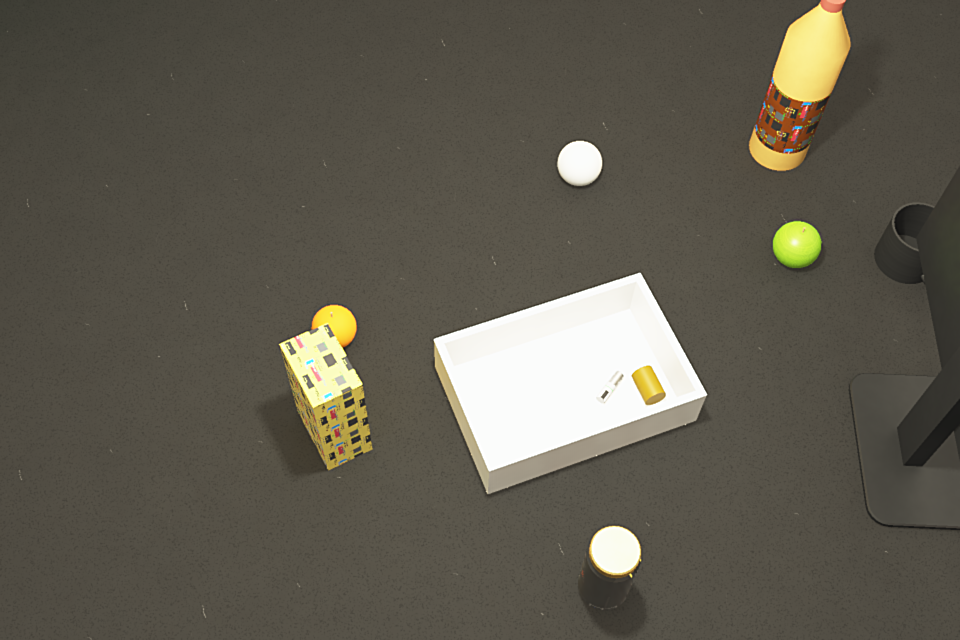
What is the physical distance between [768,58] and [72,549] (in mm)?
1301

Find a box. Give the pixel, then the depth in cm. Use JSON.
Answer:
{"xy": [327, 395], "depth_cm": 130.2}

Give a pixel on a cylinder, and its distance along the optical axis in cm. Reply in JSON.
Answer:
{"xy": [648, 385], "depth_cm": 148.5}

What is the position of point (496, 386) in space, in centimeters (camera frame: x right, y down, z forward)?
(2.2, 9.0, 151.5)

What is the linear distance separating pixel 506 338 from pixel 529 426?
0.411 feet

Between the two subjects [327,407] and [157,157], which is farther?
[157,157]

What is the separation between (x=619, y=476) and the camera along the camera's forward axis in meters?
1.45

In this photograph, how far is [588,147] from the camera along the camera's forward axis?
1655mm

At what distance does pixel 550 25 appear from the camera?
6.152 ft

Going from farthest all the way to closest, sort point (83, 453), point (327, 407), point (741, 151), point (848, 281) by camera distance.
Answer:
point (741, 151) → point (848, 281) → point (83, 453) → point (327, 407)

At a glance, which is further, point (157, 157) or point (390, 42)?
point (390, 42)

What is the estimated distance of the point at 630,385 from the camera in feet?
4.98

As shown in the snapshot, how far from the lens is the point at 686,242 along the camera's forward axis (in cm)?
164.8

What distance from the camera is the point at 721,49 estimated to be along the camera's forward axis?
1853 millimetres

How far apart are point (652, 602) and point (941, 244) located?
588 millimetres

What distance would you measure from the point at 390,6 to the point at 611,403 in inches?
32.33

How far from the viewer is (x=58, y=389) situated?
4.935ft

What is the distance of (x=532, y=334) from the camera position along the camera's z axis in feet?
5.04

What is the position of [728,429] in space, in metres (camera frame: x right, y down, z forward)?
(0.332, 0.146, 1.491)
